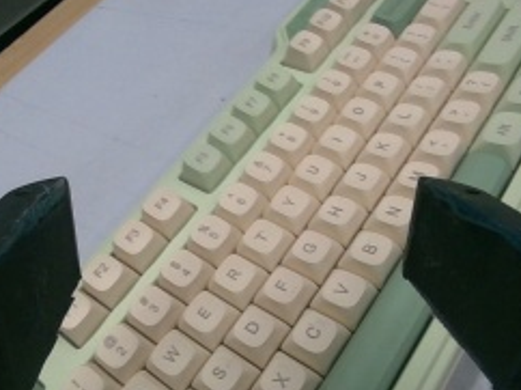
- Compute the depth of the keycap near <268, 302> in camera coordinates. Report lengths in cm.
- 17.0 centimetres
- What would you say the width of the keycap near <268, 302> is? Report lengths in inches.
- 0.7 inches
